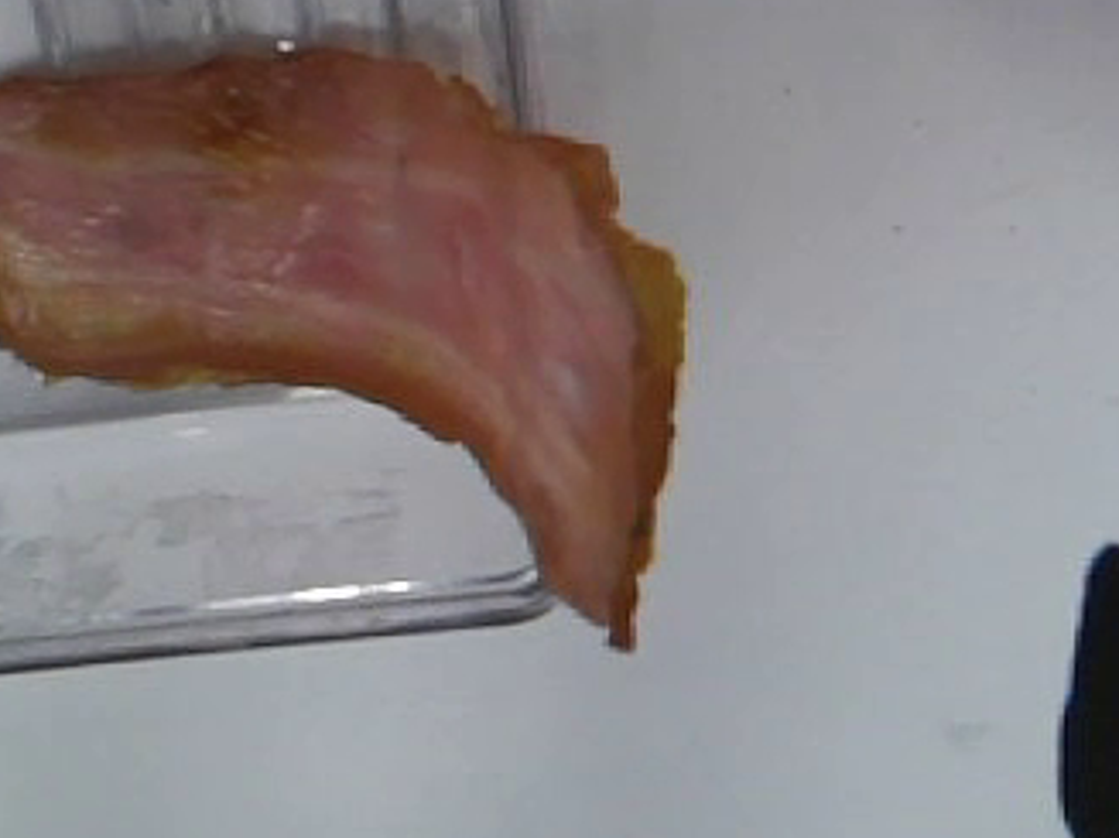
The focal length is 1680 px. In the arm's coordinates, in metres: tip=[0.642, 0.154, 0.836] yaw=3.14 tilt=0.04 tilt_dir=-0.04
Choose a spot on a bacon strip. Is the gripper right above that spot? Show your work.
Bacon strip: at (340, 292)
Going straight down, the gripper lands at: (416, 226)
Gap right in the image ≈ -0.010 m
Gap up in the image ≈ -0.012 m
Image right, in the arm's axes = (cos(yaw), sin(yaw)) = (cos(3.14), sin(3.14)) = (-1.000, 0.002)
Image up, in the arm's axes = (-sin(yaw), cos(yaw)) = (-0.002, -1.000)
Move = gap right × image right + gap up × image up = -0.010 × (-1.000, 0.002) + (-0.012) × (-0.002, -1.000) = (0.010, 0.012) m
Target = tip + move = (0.642, 0.154) + (0.010, 0.012) = (0.652, 0.166) m
Distance to move = √(0.010² + 0.012²) = 0.016 m
Lined up (within 0.02 m)? 0.016 < 0.02, so yes
